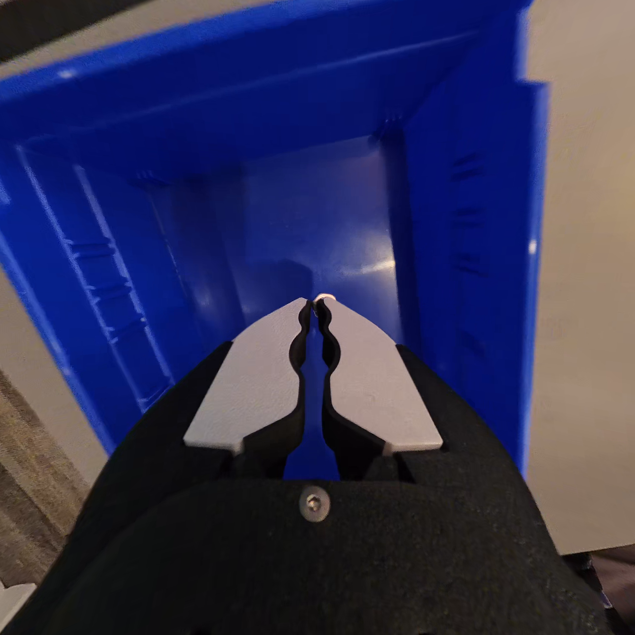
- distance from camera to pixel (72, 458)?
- It's about 27.4 centimetres away.
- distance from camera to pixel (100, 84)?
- It's about 9.3 centimetres away.
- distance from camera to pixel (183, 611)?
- It's about 3.8 centimetres away.
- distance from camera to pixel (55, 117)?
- It's about 10.3 centimetres away.
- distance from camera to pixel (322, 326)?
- It's about 12.6 centimetres away.
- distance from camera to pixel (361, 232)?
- It's about 19.9 centimetres away.
